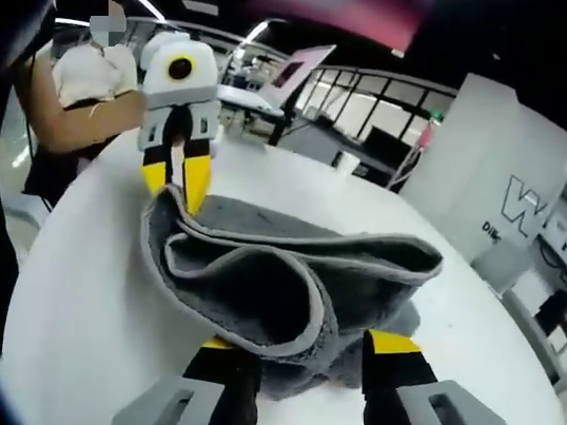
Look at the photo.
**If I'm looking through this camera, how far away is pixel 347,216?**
48.7 cm

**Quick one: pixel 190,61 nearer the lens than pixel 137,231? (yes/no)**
yes

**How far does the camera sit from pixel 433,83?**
287.8 cm

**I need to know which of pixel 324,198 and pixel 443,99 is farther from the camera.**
pixel 443,99

